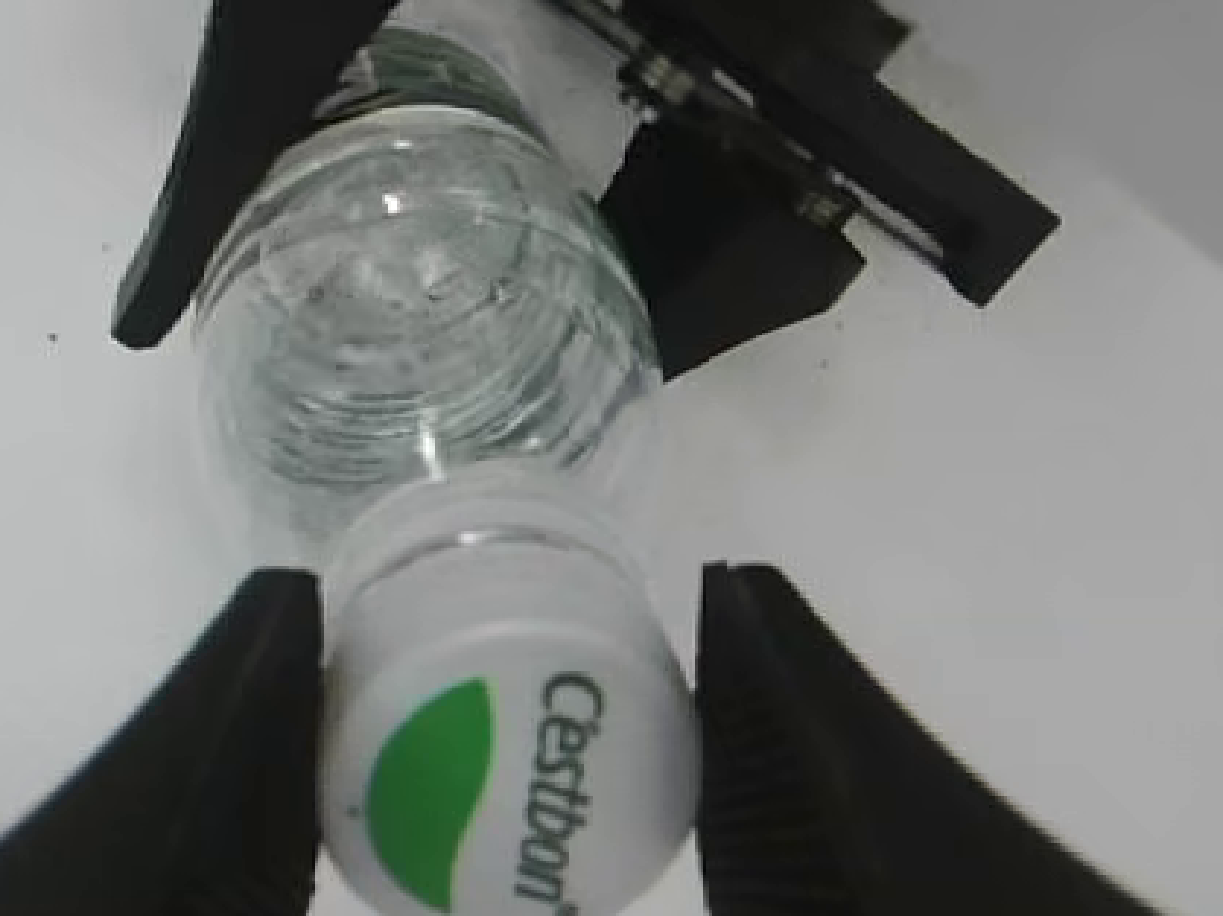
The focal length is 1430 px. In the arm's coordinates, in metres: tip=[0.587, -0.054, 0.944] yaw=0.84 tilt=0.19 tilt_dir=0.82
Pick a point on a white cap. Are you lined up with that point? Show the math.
White cap: at (503, 780)
Going straight down, the gripper lands at: (515, 684)
Offset right in the picture ≈ -0.003 m
Offset up in the picture ≈ -0.004 m
Picture right, in the arm's axes = (cos(yaw), sin(yaw)) = (cos(0.84), sin(0.84)) = (0.667, 0.745)
Picture up, in the arm's axes = (-sin(yaw), cos(yaw)) = (-0.745, 0.667)
Move = offset right · picture right + offset up · picture up = -0.003 · (0.667, 0.745) + (-0.004) · (-0.745, 0.667) = (0.001, -0.005) m
Goal = tip + move = (0.587, -0.054) + (0.001, -0.005) = (0.588, -0.059) m
Length of the move = √(0.001² + (-0.005)²) = 0.005 m
Lined up (within 0.02 m)? 0.005 < 0.02, so yes
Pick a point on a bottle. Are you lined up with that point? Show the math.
Bottle: at (421, 322)
Going straight down, the gripper lands at: (515, 684)
Offset right in the picture ≈ 0.002 m
Offset up in the picture ≈ 0.007 m
Picture right, in the arm's axes = (cos(yaw), sin(yaw)) = (cos(0.84), sin(0.84)) = (0.667, 0.745)
Picture up, in the arm's axes = (-sin(yaw), cos(yaw)) = (-0.745, 0.667)
Move = offset right · picture right + offset up · picture up = 0.002 · (0.667, 0.745) + 0.007 · (-0.745, 0.667) = (-0.004, 0.006) m
Goal = tip + move = (0.587, -0.054) + (-0.004, 0.006) = (0.583, -0.048) m
Length of the move = √((-0.004)² + 0.006²) = 0.007 m
Lined up (within 0.02 m)? 0.007 < 0.02, so yes
